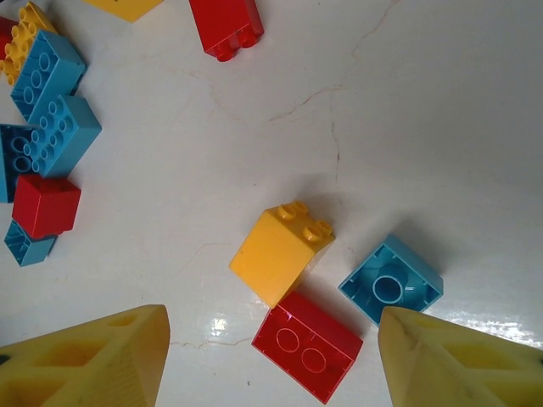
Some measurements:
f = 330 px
<question>If you spun the picture half a turn, which of the small blue brick at (29, 250) or the red lego at (302, 339) would sit higher in the frame?
(A) the small blue brick
(B) the red lego</question>
<answer>B</answer>
<question>Measuring in pixels up from the bottom edge of the photo, is the red lego at (302, 339) at a greater height than the yellow brick at (285, 239)?
(A) no
(B) yes</question>
<answer>A</answer>
<question>If an ultrasonic sensor beside the lens pinged both, which echo would return first: the red lego at (302, 339) or the small blue brick at (29, 250)?
(A) the small blue brick
(B) the red lego</question>
<answer>B</answer>
<question>If a point cloud filter discards everything nearer than a cutoff distance, which of the small blue brick at (29, 250) or the yellow brick at (285, 239) could survive while the other is cut?
(A) the yellow brick
(B) the small blue brick</question>
<answer>B</answer>
<question>On a round trip from its current spot to the small blue brick at (29, 250) and back, does the gripper's return leg head left in the camera view?
(A) no
(B) yes</question>
<answer>A</answer>
<question>Does dragging the small blue brick at (29, 250) rightward take it away from the middle of the image?
(A) yes
(B) no</question>
<answer>B</answer>
